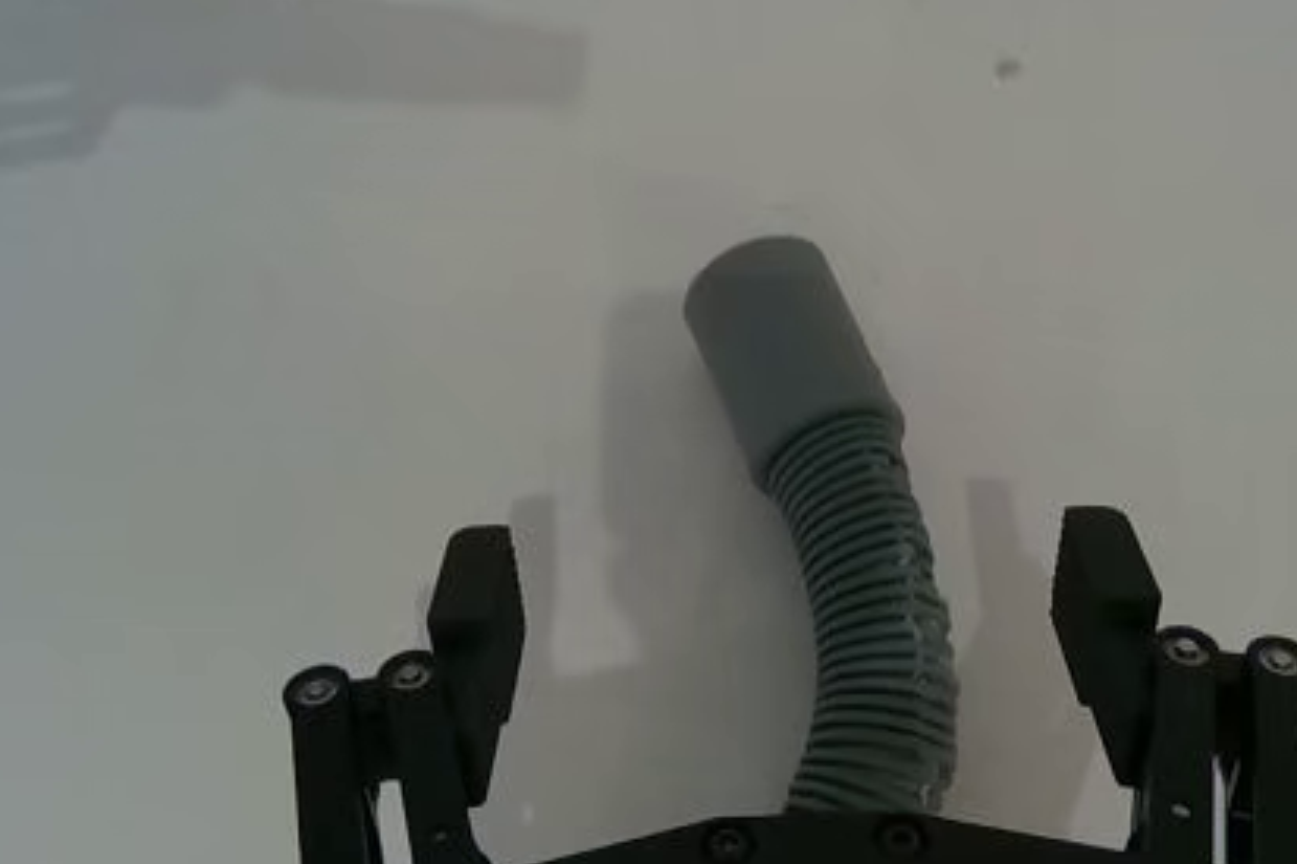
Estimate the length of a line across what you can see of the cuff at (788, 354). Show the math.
True size ≈ 2.4 cm
Opposite edges: (716, 386), (857, 324)
Size in pixels = √((857 − 716)² + (386 − 324)²) = 154 px
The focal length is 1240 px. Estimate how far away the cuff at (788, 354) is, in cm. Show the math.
Distance = focal length × true size ÷ size in pixels = 1240 × 2.4 ÷ 154 = 19.3 cm
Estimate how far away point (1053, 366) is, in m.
0.212
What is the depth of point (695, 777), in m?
0.185
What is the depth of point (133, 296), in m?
0.229
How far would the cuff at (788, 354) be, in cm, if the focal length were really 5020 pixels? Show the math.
Distance = focal length × true size ÷ size in pixels = 5020 × 2.4 ÷ 154 = 78.2 cm
